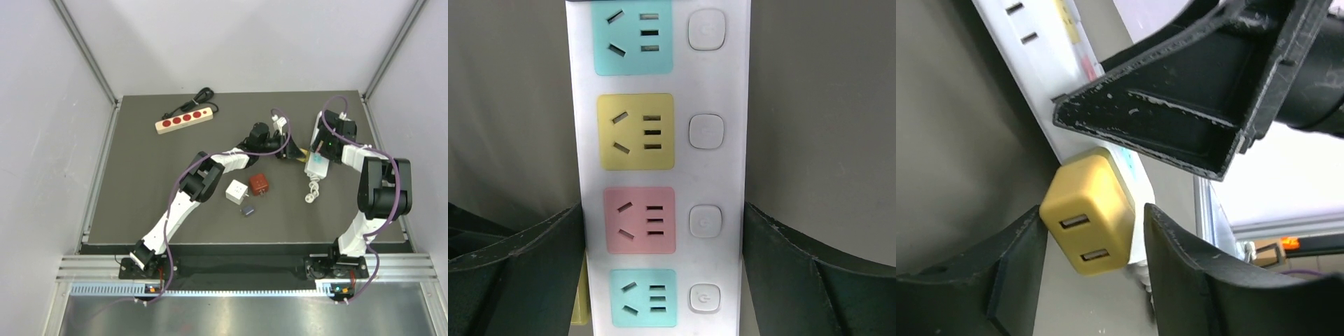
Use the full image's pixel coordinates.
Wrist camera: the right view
Fingertips: closer than 0.01 m to the yellow plug located at (1088, 218)? no
